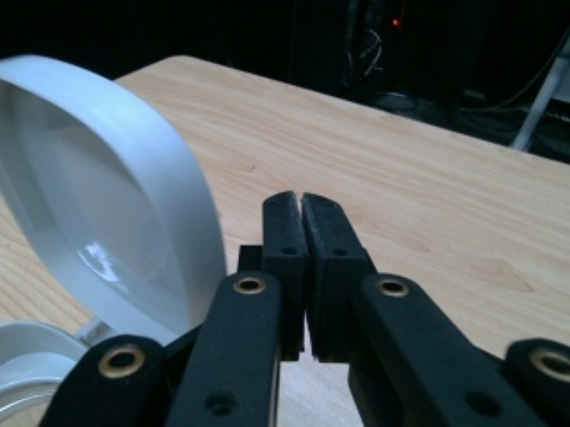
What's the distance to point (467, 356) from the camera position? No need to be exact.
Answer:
5 centimeters
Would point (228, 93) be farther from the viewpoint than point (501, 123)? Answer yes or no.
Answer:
No
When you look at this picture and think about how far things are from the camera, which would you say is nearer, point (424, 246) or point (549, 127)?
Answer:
Point (424, 246)
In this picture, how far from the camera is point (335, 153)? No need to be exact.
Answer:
37 centimeters
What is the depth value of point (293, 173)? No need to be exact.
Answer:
35 centimeters
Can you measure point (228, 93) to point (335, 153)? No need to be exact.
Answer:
18 centimeters
